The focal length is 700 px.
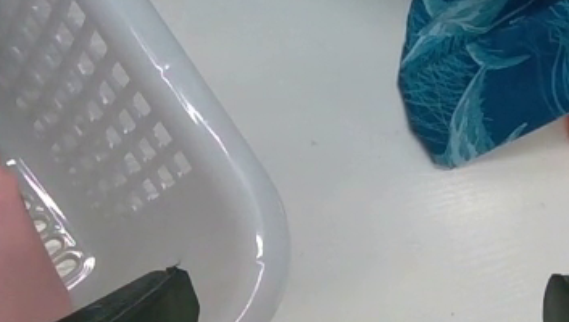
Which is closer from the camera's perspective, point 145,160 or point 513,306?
point 145,160

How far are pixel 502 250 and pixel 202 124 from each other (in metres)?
0.209

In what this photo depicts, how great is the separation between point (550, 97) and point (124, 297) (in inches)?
8.63

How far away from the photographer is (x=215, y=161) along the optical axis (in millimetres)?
209

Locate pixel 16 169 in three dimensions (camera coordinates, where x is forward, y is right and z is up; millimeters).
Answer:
(292, -103, -4)

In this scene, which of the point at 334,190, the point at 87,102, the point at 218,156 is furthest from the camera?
the point at 334,190

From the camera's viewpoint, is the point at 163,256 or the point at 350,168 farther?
the point at 350,168

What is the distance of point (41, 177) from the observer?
11.45 inches

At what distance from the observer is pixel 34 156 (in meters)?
0.288

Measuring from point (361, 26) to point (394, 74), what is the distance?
2.9 cm

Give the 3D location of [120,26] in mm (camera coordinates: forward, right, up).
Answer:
(209, -45, 37)

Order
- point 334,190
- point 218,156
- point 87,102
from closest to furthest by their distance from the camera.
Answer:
1. point 218,156
2. point 87,102
3. point 334,190

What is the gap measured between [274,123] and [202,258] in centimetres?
11.9

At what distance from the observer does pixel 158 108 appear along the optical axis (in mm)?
213

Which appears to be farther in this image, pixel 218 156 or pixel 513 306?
pixel 513 306

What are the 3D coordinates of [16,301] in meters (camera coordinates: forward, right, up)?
(0.188, -0.067, -0.036)

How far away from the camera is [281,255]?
208 millimetres

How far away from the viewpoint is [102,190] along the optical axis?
0.266 m

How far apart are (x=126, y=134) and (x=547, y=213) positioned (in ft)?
0.785

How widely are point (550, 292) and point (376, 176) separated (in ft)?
0.675

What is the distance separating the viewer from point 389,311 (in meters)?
0.328

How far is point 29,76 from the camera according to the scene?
258 mm

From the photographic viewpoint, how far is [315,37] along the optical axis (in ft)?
1.133
